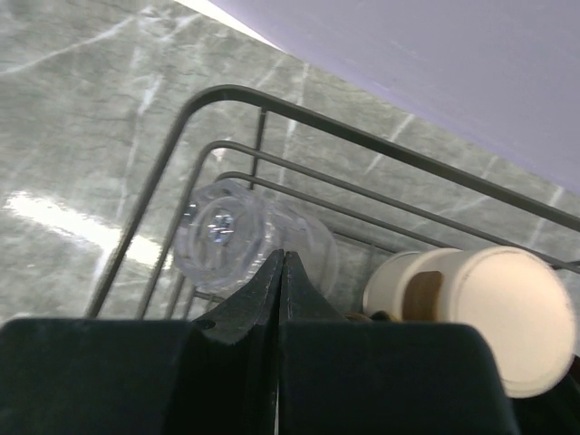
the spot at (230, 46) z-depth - 258 millimeters
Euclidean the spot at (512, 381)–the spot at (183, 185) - 209 millimeters
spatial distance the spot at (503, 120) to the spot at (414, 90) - 71 millimeters
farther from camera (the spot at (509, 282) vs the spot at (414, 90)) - The spot at (414, 90)
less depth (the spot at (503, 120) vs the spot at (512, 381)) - The spot at (512, 381)
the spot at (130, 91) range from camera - 238 millimeters
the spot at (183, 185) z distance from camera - 237 millimeters
